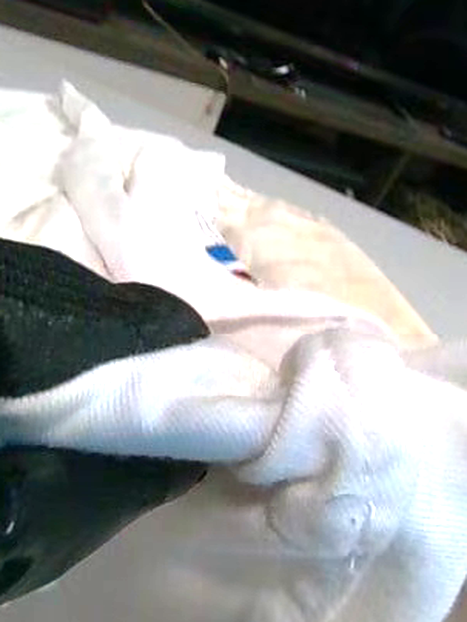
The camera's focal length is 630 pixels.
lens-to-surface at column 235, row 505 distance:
3 inches
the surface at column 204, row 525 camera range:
3 inches
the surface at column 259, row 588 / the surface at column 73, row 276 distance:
2 inches
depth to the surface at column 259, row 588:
3 inches
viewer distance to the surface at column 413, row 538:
3 inches
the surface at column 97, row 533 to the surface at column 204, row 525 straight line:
1 inch
